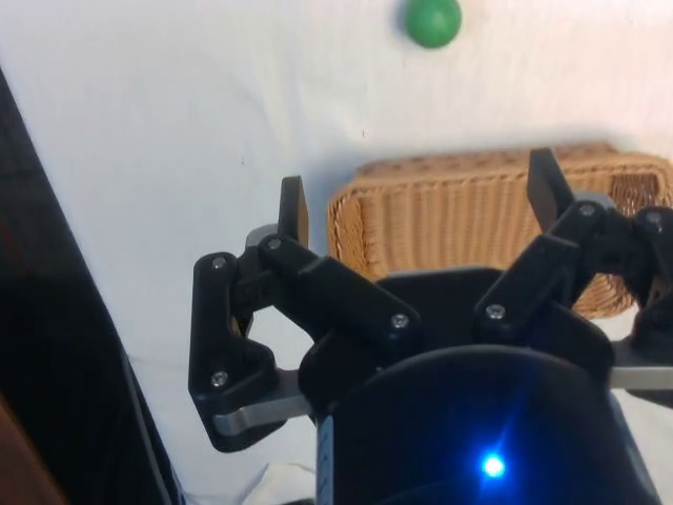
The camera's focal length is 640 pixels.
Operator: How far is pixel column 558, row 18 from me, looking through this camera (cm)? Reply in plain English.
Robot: I'd say 50.9 centimetres.
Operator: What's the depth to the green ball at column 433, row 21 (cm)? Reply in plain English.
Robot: Estimated at 46.8 centimetres.
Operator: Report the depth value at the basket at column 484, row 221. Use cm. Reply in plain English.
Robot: Roughly 62.1 centimetres from the viewpoint.
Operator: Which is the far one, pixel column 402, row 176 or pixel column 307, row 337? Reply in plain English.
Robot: I'd go with pixel column 307, row 337.
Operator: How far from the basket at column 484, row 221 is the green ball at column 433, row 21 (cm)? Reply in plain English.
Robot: I get 21.6 centimetres.
